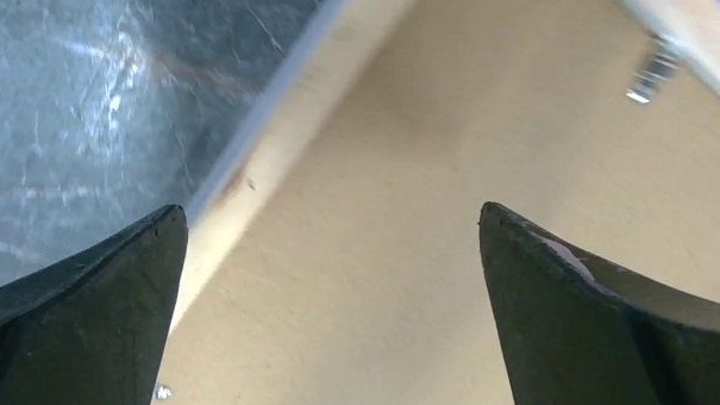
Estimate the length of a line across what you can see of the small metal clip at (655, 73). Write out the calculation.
Actual size ≈ 2.2 cm
Edges: (641, 102), (672, 39)
Size in the image = √((672 − 641)² + (102 − 39)²) = 70 px
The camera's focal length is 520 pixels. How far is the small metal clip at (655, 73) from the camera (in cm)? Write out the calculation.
Depth = focal length × actual size / size in the image = 520 × 2.2 / 70 = 16.3 cm
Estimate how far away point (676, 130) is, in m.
0.183
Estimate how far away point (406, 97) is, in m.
0.168
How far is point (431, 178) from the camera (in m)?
0.182
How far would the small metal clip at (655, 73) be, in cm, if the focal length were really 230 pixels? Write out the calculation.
Depth = focal length × actual size / size in the image = 230 × 2.2 / 70 = 7.2 cm
